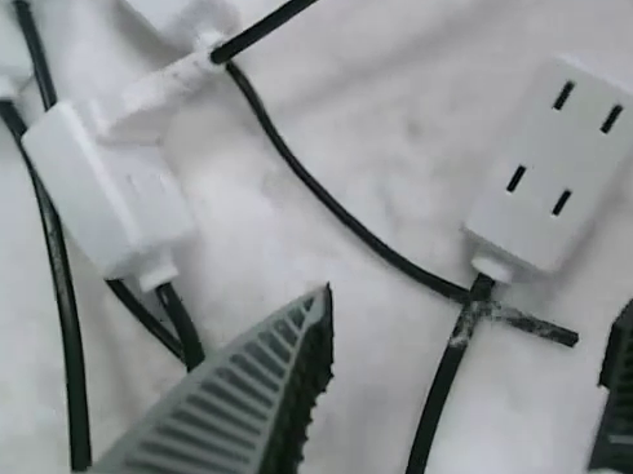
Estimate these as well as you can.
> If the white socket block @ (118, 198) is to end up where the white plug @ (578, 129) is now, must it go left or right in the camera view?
right
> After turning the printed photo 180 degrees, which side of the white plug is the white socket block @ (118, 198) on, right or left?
right
